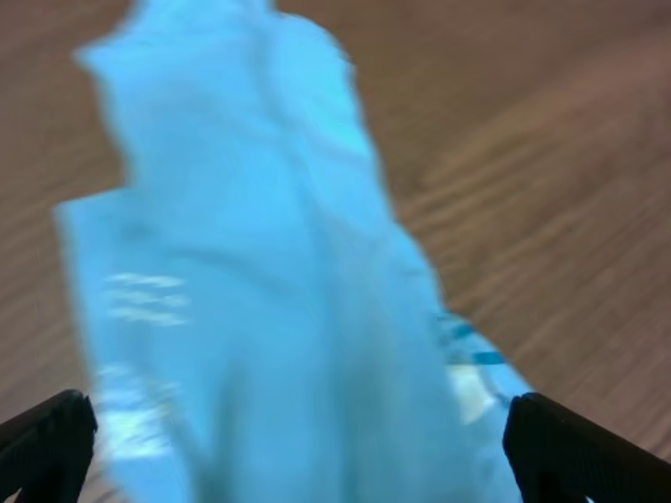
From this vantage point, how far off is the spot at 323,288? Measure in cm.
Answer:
22.6 cm
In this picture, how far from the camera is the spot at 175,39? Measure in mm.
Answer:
272 mm
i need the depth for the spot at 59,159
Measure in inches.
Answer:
9.3 in
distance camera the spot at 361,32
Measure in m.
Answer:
0.287 m
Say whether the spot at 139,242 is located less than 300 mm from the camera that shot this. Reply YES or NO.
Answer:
YES
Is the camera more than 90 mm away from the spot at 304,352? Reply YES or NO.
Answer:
YES
